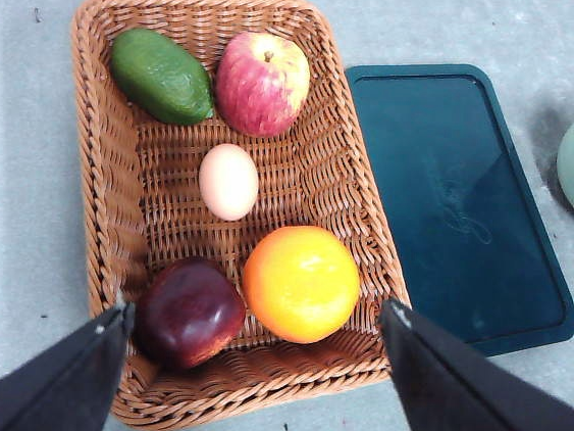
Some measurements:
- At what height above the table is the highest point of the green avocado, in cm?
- Measured up from the table, the highest point of the green avocado is at 7 cm.
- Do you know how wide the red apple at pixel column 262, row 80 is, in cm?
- Side to side, the width of the red apple at pixel column 262, row 80 is about 7 cm.
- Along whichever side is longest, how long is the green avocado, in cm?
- A ruler laid along the green avocado would read about 8 cm.
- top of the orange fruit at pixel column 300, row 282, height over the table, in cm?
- Measured up from the table, the highest point of the orange fruit at pixel column 300, row 282 is at 7 cm.
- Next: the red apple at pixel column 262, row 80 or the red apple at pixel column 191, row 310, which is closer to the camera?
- Measured from the camera, the closer of the red apple at pixel column 262, row 80 and the red apple at pixel column 191, row 310 is the red apple at pixel column 191, row 310.
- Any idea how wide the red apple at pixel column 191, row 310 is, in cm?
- Edge to edge, the red apple at pixel column 191, row 310 spans 6 cm.
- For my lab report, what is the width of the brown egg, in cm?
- The width across the brown egg works out to 4 cm.
